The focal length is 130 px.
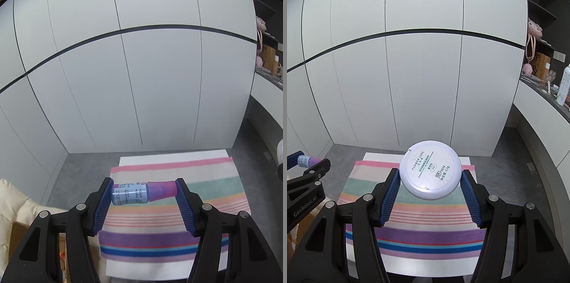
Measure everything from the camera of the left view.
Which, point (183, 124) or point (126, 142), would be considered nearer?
point (183, 124)

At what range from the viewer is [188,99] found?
33.56 inches

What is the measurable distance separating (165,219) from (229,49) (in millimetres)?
979

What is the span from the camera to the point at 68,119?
105.7 cm

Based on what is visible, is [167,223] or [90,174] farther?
[90,174]

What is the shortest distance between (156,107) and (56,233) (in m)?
0.936

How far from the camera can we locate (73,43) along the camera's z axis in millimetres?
611

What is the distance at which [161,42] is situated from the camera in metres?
0.609

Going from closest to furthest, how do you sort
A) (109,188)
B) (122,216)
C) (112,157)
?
(109,188) → (122,216) → (112,157)

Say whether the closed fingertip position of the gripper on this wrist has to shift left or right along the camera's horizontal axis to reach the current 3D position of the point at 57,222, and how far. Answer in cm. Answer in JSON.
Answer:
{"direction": "left", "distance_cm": 5.5}

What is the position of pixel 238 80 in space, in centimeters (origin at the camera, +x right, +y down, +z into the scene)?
(66.9, -43.6, 67.5)

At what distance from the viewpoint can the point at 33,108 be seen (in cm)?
87.7

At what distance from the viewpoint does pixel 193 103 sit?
34.33 inches

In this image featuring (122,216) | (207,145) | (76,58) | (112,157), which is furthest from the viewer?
(112,157)

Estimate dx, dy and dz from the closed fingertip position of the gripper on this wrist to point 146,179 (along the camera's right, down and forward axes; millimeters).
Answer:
(18, 117, 410)

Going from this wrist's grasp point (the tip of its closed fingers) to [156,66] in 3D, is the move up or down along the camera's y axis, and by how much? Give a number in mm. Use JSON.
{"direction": "up", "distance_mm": 496}

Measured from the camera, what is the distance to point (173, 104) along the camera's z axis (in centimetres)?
89.4

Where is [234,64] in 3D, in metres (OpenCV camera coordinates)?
(0.603, -0.514, 0.608)

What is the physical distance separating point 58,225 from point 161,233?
421 millimetres

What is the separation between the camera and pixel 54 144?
1165mm

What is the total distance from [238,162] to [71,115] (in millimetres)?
1554

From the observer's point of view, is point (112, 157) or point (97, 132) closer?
point (97, 132)

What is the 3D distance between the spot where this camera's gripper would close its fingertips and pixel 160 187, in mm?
27

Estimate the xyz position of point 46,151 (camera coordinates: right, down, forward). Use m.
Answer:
(-0.914, 0.085, 1.060)

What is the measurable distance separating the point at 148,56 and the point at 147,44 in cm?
7.4

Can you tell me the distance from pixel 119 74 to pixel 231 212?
3.072 feet

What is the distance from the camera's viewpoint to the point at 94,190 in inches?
39.78
